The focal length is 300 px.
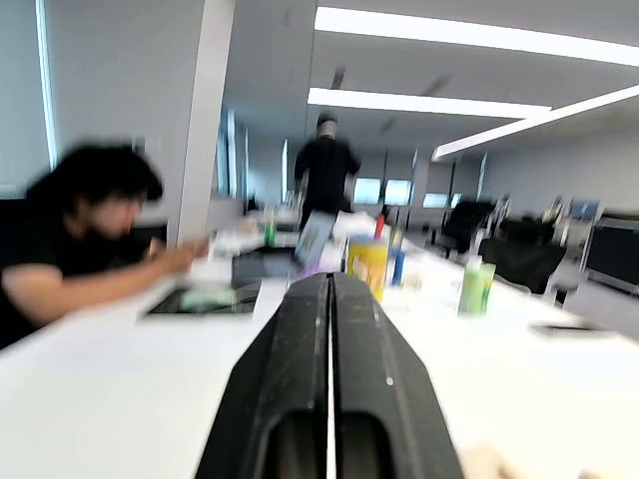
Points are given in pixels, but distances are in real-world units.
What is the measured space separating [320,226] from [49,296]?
772 millimetres

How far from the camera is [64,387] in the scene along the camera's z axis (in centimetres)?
41.0

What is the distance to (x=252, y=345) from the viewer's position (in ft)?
0.219

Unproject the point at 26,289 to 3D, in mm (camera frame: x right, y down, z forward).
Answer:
(-613, 59, 615)

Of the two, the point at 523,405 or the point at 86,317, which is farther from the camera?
the point at 86,317

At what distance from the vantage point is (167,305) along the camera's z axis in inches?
28.27

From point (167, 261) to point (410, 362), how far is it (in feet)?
2.888

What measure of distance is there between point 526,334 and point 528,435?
0.351 m

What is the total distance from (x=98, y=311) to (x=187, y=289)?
21.4 centimetres

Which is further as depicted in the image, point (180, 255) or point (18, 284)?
point (180, 255)

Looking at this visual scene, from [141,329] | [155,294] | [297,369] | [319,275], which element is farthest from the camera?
[155,294]

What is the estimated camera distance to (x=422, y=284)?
40.36 inches

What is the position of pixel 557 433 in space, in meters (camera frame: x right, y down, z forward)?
(0.292, 0.218, 0.379)

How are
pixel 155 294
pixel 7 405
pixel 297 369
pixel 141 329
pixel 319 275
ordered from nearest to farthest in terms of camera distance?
pixel 297 369, pixel 319 275, pixel 7 405, pixel 141 329, pixel 155 294

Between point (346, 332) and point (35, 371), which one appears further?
point (35, 371)

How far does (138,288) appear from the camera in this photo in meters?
0.758

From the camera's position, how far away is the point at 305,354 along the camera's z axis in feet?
0.200

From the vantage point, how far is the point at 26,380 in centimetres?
41.6

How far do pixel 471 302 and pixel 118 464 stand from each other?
729 millimetres

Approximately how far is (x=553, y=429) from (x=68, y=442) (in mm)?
572

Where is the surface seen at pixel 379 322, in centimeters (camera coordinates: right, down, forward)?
(1.2, 1.4, 6.8)

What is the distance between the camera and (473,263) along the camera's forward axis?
29.73 inches

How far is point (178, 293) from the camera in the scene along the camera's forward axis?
2.640 feet
